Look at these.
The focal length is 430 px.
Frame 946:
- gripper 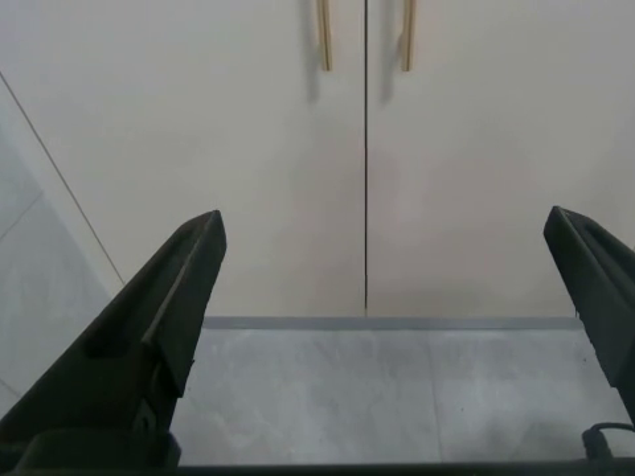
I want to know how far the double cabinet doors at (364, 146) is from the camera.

19.9 in

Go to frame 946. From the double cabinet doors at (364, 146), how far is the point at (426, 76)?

4.1 in

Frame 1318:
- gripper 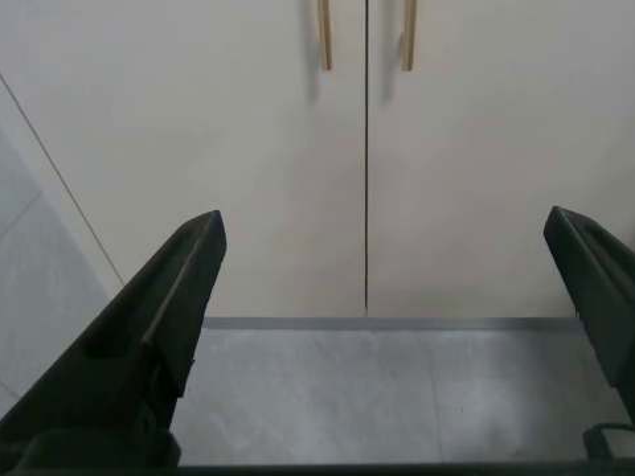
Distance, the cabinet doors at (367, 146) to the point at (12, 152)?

16.0 in

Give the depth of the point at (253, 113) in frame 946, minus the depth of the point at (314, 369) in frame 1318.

-11.7 in

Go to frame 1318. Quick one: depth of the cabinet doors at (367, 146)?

19.8 in

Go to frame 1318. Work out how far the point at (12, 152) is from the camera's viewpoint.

20.6 in

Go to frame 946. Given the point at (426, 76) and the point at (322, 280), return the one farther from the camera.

the point at (322, 280)

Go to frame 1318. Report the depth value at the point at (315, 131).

19.4 in

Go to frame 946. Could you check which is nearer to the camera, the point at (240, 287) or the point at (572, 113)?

the point at (572, 113)

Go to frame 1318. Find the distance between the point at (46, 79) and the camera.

18.5 in

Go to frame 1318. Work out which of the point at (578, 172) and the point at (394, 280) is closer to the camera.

the point at (578, 172)

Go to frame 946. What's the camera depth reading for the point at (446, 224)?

22.8 in

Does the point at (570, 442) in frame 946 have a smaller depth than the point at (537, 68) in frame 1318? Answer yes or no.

no

